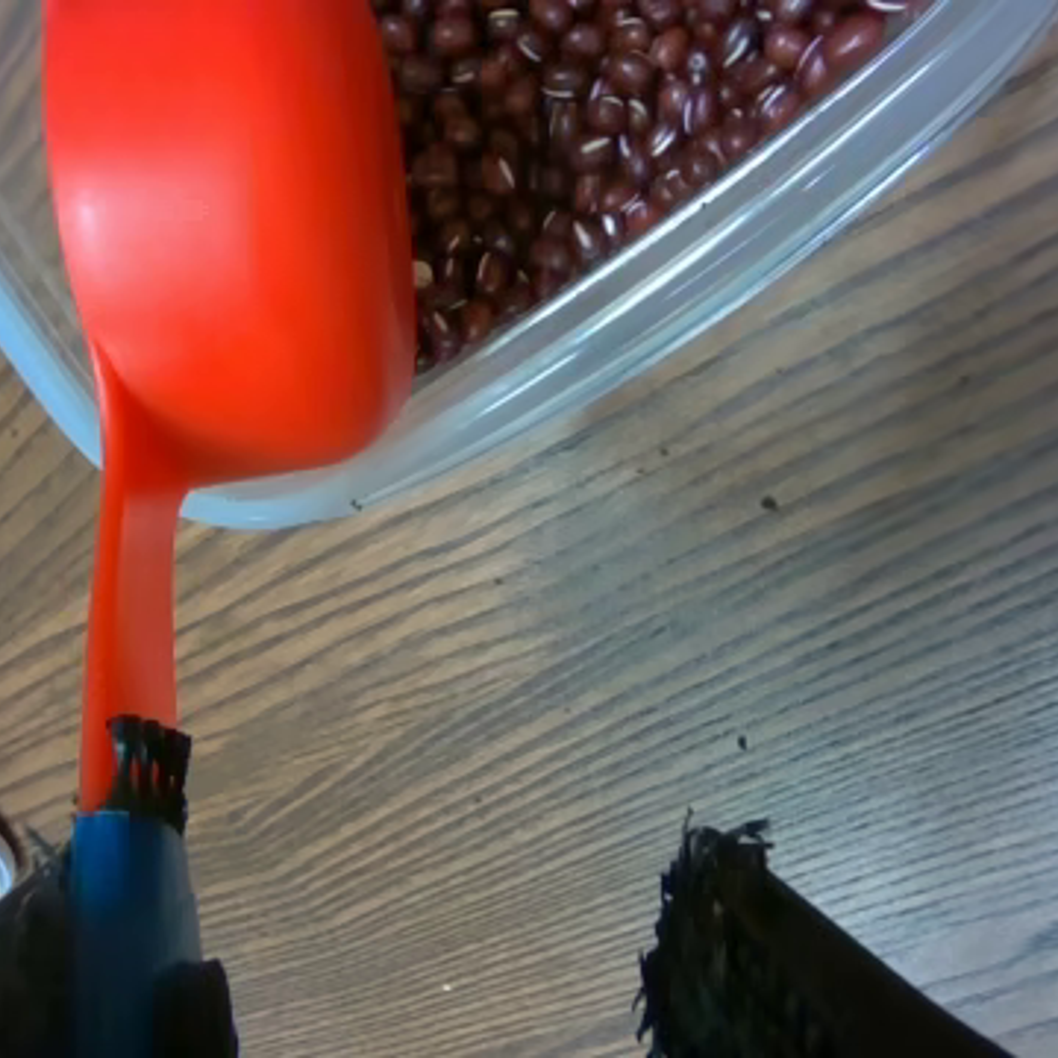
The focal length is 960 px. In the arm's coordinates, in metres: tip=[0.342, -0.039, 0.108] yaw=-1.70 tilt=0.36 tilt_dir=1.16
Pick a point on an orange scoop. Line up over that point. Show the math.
Orange scoop: at (230, 239)
Spot straight below the gripper: (622, 523)
Error right in the picture ≈ -0.032 m
Error up in the picture ≈ 0.059 m
Picture right, in the arm's axes = (cos(yaw), sin(yaw)) = (cos(-1.70), sin(-1.70)) = (-0.129, -0.992)
Picture up, in the arm's axes = (-sin(yaw), cos(yaw)) = (0.992, -0.129)
Move = error right · picture right + error up · picture up = -0.032 · (-0.129, -0.992) + 0.059 · (0.992, -0.129) = (0.063, 0.024) m
Goal = tip + move = (0.342, -0.039) + (0.063, 0.024) = (0.405, -0.015) m
Distance to move = √(0.063² + 0.024²) = 0.067 m
Lined up before the move (within 0.02 m)? 0.067 ≥ 0.02, so no
